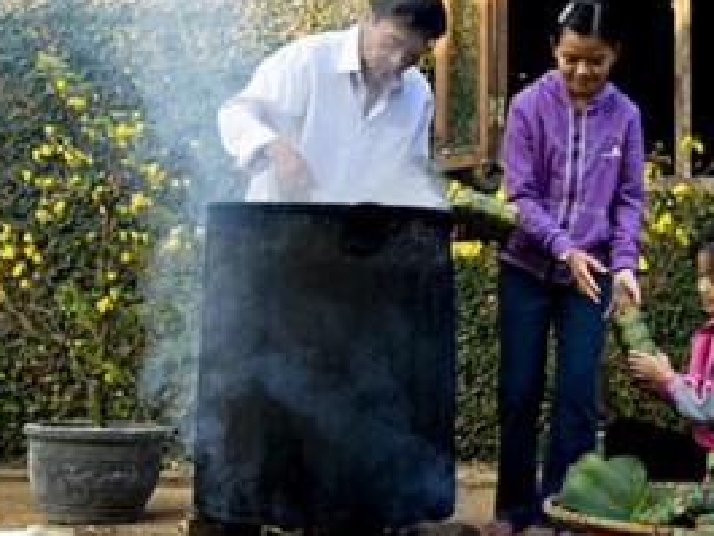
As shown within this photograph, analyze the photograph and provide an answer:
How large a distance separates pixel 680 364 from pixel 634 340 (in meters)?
2.92

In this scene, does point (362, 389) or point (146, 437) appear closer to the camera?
point (362, 389)

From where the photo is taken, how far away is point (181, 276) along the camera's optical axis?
7643 mm

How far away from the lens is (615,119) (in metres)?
5.24

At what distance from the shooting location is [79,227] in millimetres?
7984

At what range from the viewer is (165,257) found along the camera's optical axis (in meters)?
7.66

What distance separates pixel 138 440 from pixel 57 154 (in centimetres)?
237

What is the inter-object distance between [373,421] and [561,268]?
1098 mm

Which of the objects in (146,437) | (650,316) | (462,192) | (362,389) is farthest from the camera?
(650,316)

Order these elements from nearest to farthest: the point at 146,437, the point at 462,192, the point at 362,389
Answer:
the point at 362,389
the point at 462,192
the point at 146,437

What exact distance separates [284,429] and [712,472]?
43.3 inches

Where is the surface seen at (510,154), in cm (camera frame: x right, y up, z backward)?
(49, 36, -523)

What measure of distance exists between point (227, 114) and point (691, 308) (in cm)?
370

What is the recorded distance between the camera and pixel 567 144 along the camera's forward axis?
5.20 meters

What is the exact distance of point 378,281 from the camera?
14.1 feet

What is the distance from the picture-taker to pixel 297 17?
8136mm

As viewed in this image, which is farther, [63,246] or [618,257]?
[63,246]

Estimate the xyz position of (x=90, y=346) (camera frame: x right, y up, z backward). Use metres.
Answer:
(-1.18, -0.34, -7.48)

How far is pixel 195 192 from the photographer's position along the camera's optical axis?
7.98 m

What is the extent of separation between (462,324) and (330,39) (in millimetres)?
3178

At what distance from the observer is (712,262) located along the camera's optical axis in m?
4.68

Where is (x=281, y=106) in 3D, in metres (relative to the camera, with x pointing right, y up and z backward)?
(-0.21, 0.46, -4.71)
